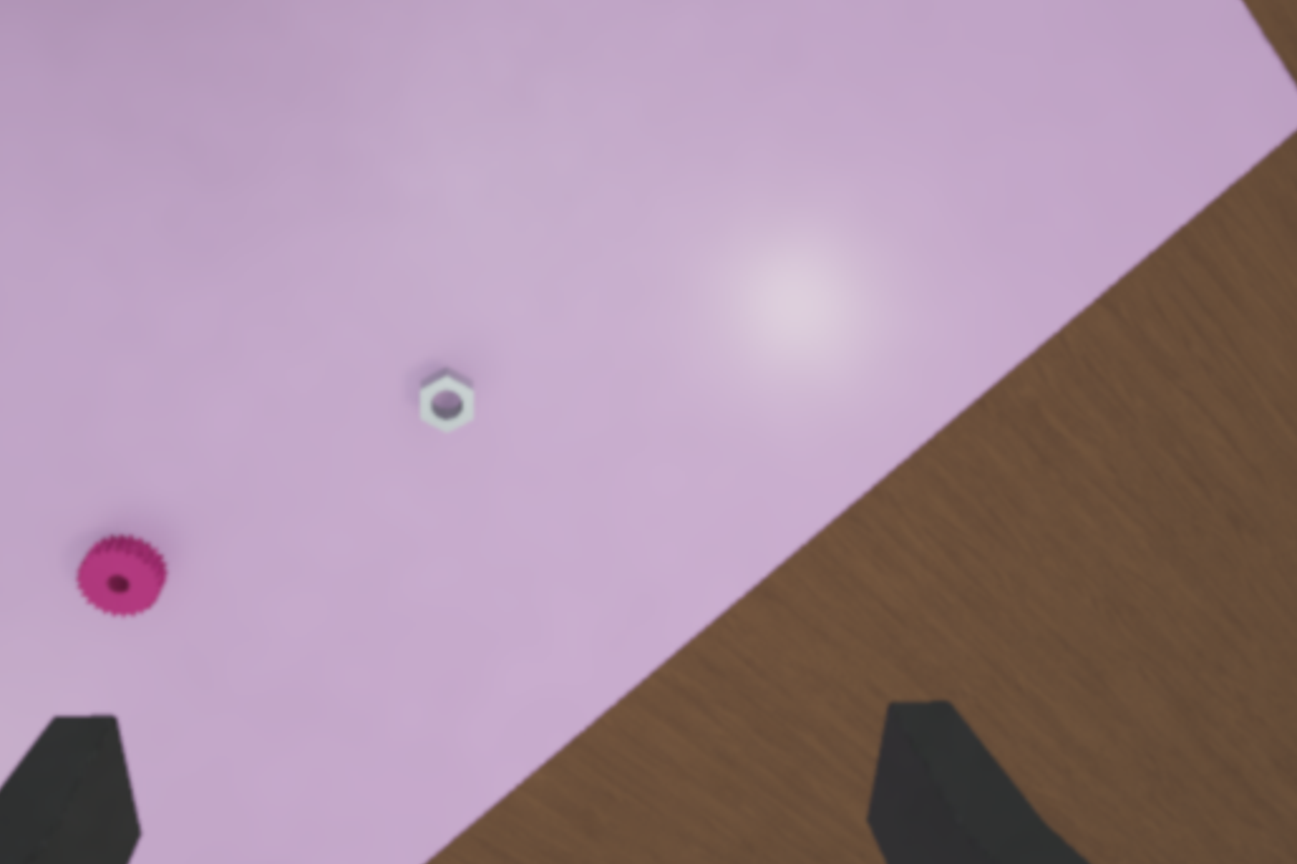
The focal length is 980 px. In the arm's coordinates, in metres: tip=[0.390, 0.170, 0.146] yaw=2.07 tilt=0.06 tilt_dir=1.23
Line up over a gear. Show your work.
Gear: pixel (122, 575)
Spot straight below the gripper: (476, 292)
Error right in the picture: about -0.139 m
Error up in the picture: about -0.106 m
Picture right, in the arm's axes = (cos(yaw), sin(yaw)) = (cos(2.07), sin(2.07)) = (-0.479, 0.878)
Picture up, in the arm's axes = (-sin(yaw), cos(yaw)) = (-0.878, -0.479)
Move = error right * picture right + error up * picture up = -0.139 * (-0.479, 0.878) + (-0.106) * (-0.878, -0.479) = (0.160, -0.071) m
Goal = tip + move = (0.390, 0.170) + (0.160, -0.071) = (0.550, 0.099) m
Length of the move = sqrt(0.160^2 + (-0.071)^2) = 0.175 m
Already lined up (within 0.02 m)? 0.175 >= 0.02, so no
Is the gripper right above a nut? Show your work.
Nut: pixel (447, 416)
Spot straight below the gripper: (476, 292)
Error right in the picture: about -0.012 m
Error up in the picture: about -0.045 m
Picture right, in the arm's axes = (cos(yaw), sin(yaw)) = (cos(2.07), sin(2.07)) = (-0.479, 0.878)
Picture up, in the arm's axes = (-sin(yaw), cos(yaw)) = (-0.878, -0.479)
Move = error right * picture right + error up * picture up = -0.012 * (-0.479, 0.878) + (-0.045) * (-0.878, -0.479) = (0.045, 0.011) m
Goal = tip + move = (0.390, 0.170) + (0.045, 0.011) = (0.435, 0.181) m
Length of the move = sqrt(0.045^2 + 0.011^2) = 0.046 m
Lined up (within 0.02 m)? 0.046 >= 0.02, so no
